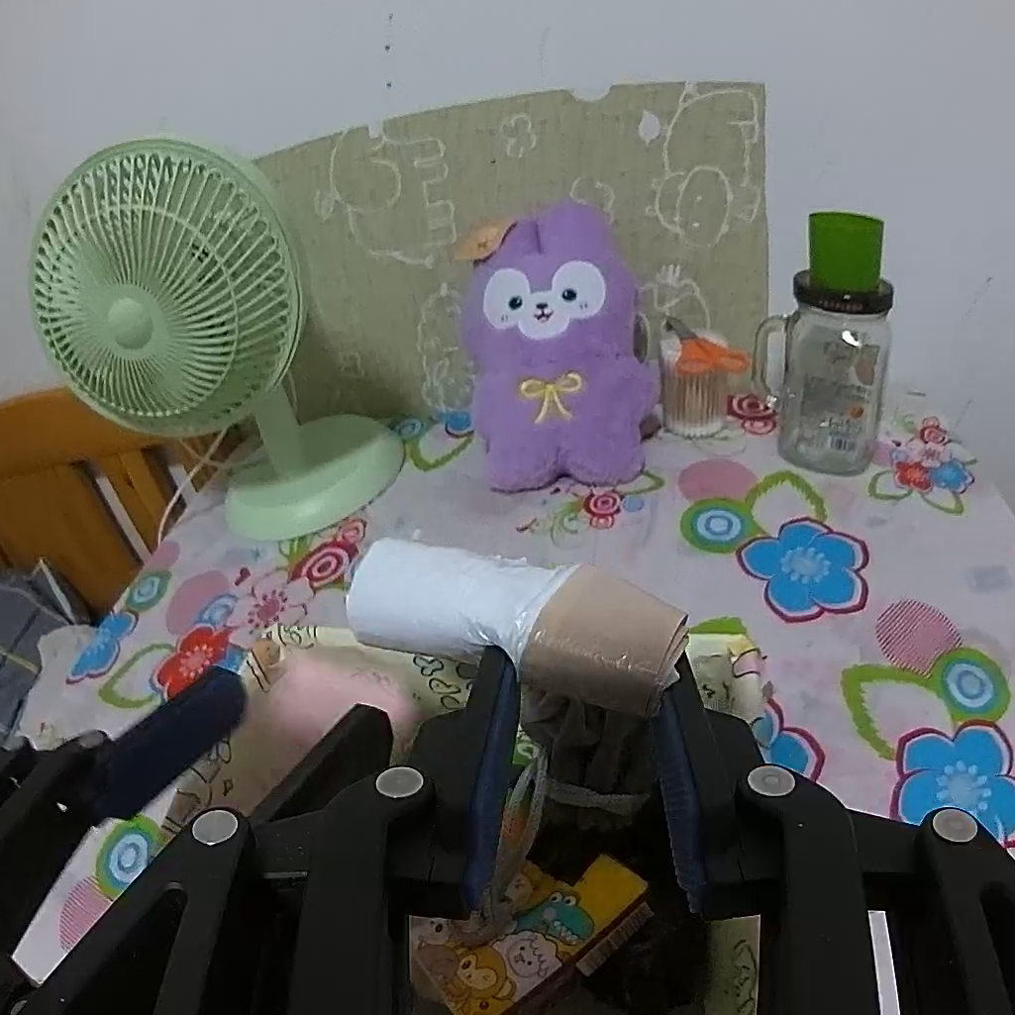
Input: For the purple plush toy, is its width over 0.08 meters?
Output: yep
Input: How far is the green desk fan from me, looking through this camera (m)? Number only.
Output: 0.275
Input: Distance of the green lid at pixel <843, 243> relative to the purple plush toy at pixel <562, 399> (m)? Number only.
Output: 0.219
